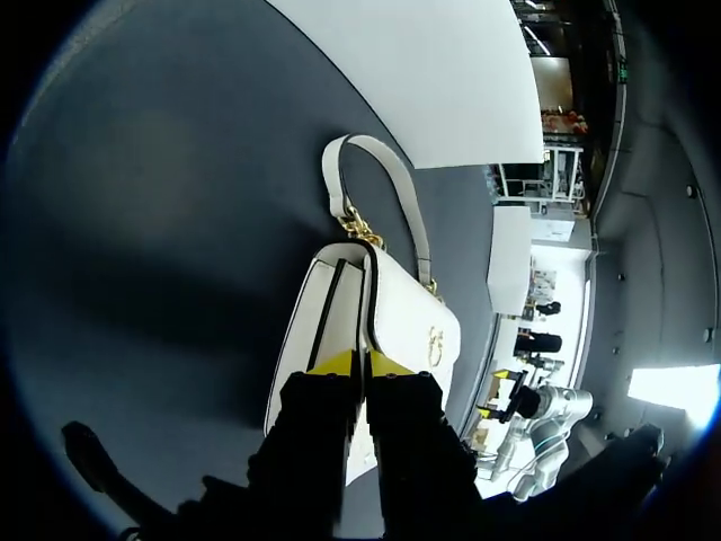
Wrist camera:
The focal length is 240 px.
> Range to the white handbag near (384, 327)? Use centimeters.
12 cm
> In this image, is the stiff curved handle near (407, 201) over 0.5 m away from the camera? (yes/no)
no
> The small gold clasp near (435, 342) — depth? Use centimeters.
18 cm
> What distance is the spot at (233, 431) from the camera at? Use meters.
0.11 m
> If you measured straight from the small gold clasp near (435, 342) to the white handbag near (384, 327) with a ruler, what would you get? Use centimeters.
8 cm
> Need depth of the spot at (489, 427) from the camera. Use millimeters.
3610 mm
